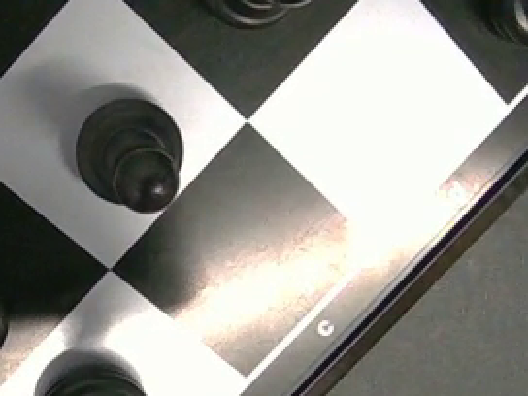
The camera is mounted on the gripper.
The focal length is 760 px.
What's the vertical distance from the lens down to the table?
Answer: The lens's height over the table is 12.8 centimetres.
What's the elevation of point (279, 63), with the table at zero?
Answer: Measured up from the table, point (279, 63) is at 1.6 centimetres.
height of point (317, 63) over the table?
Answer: Relative to the table, the height of point (317, 63) is 1.6 centimetres.
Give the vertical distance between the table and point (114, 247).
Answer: Measured up from the table, point (114, 247) is at 1.6 centimetres.
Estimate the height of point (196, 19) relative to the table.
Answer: Point (196, 19) is 1.6 centimetres above the table.
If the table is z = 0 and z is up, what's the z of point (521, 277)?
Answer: Point (521, 277) is 0.0 centimetres above the table.
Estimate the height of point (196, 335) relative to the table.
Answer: Point (196, 335) is 1.6 centimetres above the table.
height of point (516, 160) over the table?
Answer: Relative to the table, the height of point (516, 160) is 1.6 centimetres.
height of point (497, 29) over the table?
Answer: Measured up from the table, point (497, 29) is at 1.8 centimetres.
